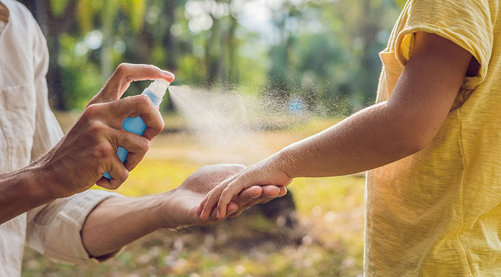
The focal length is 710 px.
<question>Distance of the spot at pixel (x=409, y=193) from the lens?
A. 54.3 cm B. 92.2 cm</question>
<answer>B</answer>
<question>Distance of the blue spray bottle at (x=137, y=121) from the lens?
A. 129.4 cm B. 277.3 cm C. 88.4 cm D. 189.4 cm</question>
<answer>C</answer>
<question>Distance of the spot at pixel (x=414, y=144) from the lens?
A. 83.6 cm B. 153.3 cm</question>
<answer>A</answer>
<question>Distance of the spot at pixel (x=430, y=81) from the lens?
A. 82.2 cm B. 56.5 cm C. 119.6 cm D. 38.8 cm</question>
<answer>A</answer>
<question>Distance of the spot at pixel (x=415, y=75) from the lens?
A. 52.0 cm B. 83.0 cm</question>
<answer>B</answer>
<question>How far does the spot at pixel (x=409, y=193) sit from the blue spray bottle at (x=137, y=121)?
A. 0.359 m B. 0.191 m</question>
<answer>A</answer>
